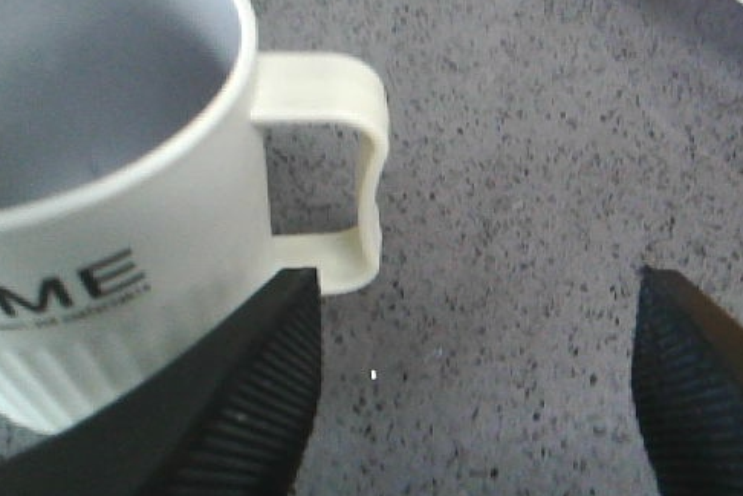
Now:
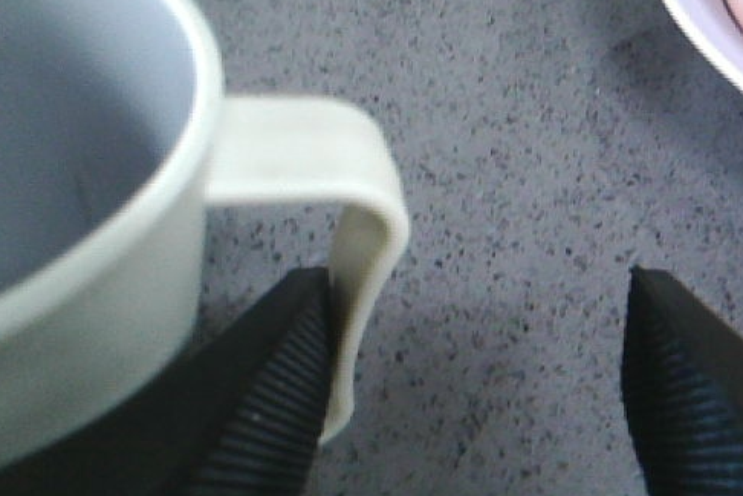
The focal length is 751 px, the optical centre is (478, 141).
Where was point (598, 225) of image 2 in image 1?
[588, 93]
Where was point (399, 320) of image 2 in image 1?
[431, 172]
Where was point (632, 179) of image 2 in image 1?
[619, 54]
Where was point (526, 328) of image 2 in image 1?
[527, 172]
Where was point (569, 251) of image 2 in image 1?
[563, 115]
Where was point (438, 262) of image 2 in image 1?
[459, 129]
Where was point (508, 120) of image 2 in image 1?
[516, 15]
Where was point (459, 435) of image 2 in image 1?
[476, 244]
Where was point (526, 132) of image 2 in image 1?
[531, 24]
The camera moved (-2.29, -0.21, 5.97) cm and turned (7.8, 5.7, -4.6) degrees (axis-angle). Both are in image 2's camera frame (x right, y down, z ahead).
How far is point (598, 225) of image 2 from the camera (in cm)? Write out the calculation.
Match in image 1: (588, 93)
Lens distortion: small
Corrected for the turn = (588, 93) rotated by (-7.8, -5.7, 4.6) degrees = (512, 201)
Parallax in x = 512 - 598 = -86 px
Pixels from centre = 512 - 478 = 34 px
Depth = (focal length × move right - pixels from centre × move ahead) / parallax = (751 × (-2.29) - 34 × 5.97) / (-86) = (-1719.79 - 202.98) / (-86) = -1922.77 / (-86) = 22.4 cm
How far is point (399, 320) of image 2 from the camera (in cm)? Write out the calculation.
Match in image 1: (431, 172)
Lens distortion: small
Corrected for the turn = (431, 172) rotated by (-7.8, -5.7, 4.6) degrees = (347, 270)
Parallax in x = 347 - 399 = -52 px
Pixels from centre = 347 - 478 = -131 px
Depth = (focal length × move right - pixels from centre × move ahead) / parallax = (751 × (-2.29) - (-131) × 5.97) / (-52) = (-1719.79 - (-782.07)) / (-52) = -937.72 / (-52) = 18.0 cm
